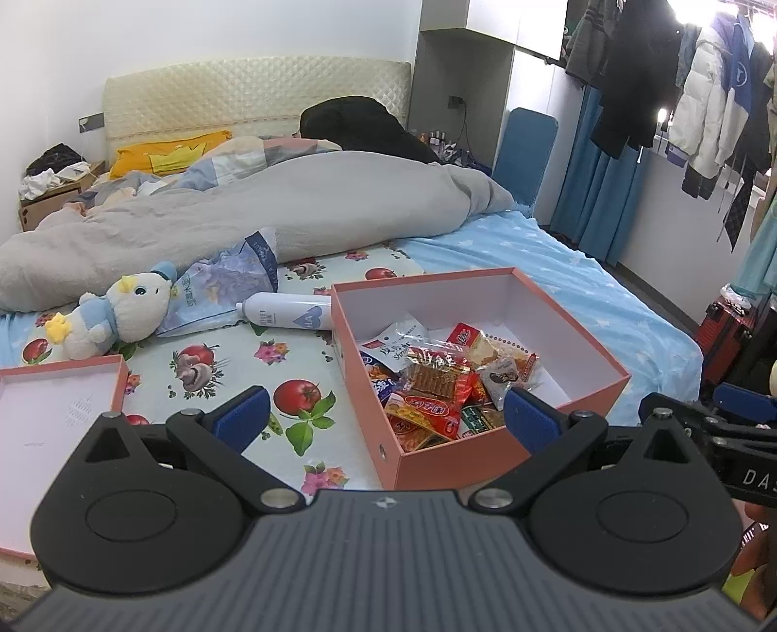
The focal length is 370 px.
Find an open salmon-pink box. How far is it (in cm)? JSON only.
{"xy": [573, 328], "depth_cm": 50.6}
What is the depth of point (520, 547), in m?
0.045
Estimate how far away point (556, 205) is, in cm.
249.0
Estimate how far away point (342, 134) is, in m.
1.274
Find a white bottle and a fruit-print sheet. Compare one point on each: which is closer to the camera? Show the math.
White bottle: pixel (286, 314), depth ≈ 58.7 cm
Fruit-print sheet: pixel (204, 359), depth ≈ 52.6 cm
Comparison: 52.6 < 58.7
Closer to the camera: fruit-print sheet
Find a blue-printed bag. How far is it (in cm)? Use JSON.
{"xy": [227, 286], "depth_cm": 60.8}
